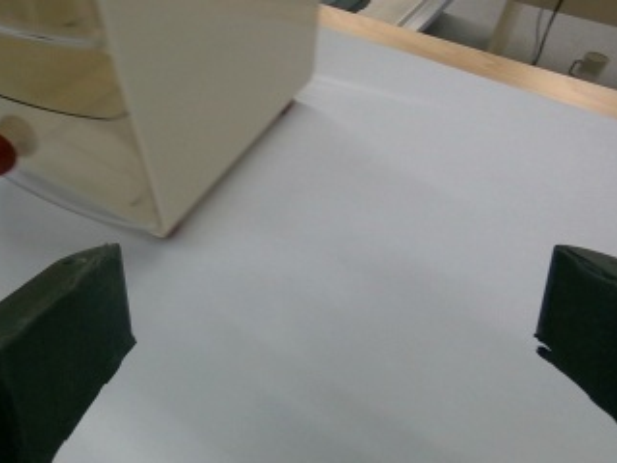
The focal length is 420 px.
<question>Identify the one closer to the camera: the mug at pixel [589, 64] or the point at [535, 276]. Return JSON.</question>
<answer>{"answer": "point at [535, 276]"}</answer>
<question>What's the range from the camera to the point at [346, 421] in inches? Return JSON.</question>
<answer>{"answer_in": 6.3}</answer>
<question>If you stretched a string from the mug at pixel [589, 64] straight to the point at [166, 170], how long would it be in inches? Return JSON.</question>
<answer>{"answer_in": 71.9}</answer>
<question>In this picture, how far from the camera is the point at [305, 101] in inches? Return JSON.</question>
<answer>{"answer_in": 11.6}</answer>
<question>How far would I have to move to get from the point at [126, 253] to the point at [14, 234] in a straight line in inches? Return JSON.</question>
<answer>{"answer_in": 2.4}</answer>
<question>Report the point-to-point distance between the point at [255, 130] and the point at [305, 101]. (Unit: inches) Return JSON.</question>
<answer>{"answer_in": 2.5}</answer>
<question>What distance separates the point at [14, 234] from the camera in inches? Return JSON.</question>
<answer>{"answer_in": 8.2}</answer>
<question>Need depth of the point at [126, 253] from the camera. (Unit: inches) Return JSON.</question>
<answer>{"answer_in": 8.1}</answer>
